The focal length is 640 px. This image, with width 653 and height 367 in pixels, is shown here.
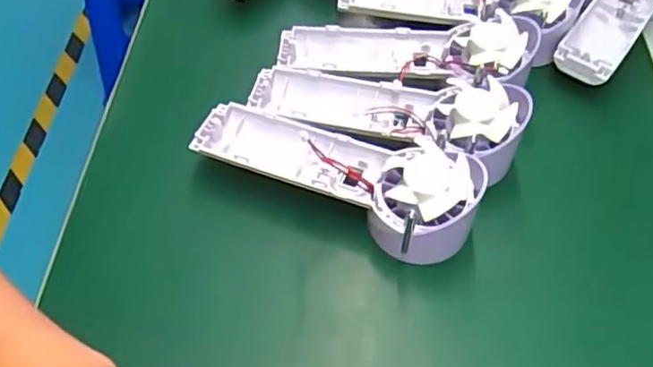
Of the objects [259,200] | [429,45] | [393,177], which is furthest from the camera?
[429,45]

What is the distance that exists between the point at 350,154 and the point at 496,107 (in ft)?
0.30

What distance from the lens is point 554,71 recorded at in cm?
45.7

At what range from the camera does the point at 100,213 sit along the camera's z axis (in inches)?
15.80

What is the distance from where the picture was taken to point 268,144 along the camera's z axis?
0.40 meters

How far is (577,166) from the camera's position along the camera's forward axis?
408 mm

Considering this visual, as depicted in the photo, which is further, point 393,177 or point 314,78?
point 314,78

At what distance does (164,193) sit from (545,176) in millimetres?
245

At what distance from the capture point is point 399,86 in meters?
0.41

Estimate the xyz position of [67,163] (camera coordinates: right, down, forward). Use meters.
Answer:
(-0.552, -0.044, 1.384)

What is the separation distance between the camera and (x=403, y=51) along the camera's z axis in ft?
1.50

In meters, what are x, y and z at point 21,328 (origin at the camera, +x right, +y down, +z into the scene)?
(-0.136, 0.065, 0.292)

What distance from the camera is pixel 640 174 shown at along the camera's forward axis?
1.302ft

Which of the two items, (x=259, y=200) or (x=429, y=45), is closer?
(x=259, y=200)

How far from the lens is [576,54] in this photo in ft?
1.45

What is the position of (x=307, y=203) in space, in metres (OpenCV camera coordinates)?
(-0.012, 0.013, 0.410)

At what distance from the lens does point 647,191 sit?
39.2 centimetres

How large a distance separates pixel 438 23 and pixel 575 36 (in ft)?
0.34

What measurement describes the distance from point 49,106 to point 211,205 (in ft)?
3.75

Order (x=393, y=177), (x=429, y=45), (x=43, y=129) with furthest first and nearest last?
1. (x=43, y=129)
2. (x=429, y=45)
3. (x=393, y=177)

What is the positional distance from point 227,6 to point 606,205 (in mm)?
313

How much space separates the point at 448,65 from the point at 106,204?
24.0cm
